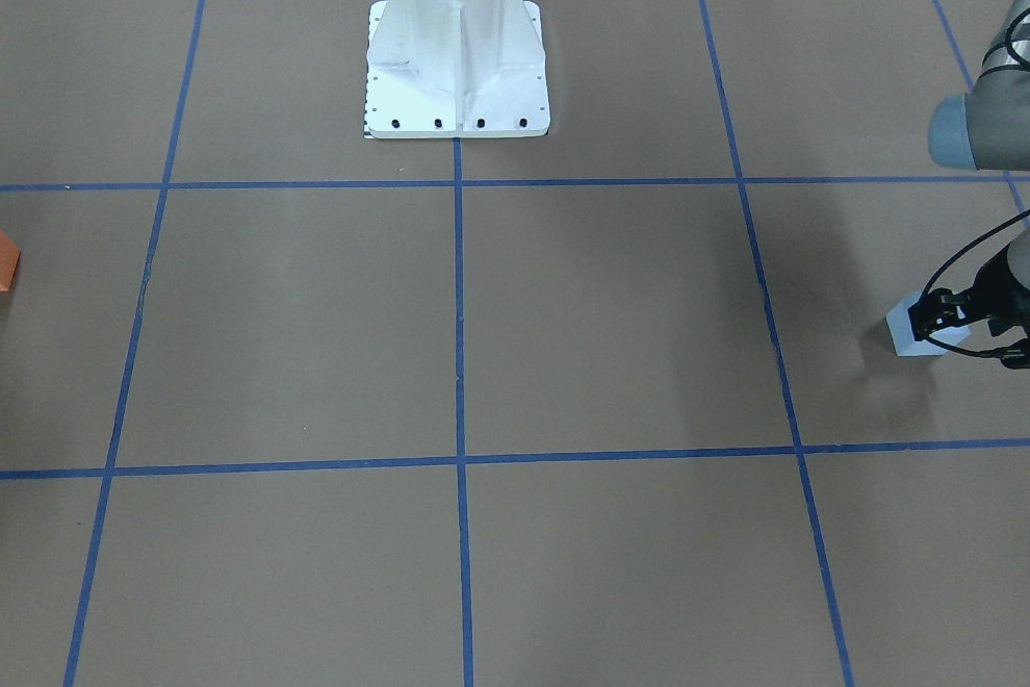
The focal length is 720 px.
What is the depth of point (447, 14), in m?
0.91
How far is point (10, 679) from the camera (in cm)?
72.1
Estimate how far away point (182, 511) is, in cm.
79.6
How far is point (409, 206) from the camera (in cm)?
97.7
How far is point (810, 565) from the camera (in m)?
0.80
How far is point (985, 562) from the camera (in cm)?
81.4
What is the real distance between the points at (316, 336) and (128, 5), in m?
0.67
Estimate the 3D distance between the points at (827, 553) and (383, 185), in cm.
72.6
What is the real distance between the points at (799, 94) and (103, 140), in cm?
102.2
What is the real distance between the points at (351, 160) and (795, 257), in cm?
62.7
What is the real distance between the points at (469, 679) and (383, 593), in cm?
12.7
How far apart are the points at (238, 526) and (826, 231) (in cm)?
84.9
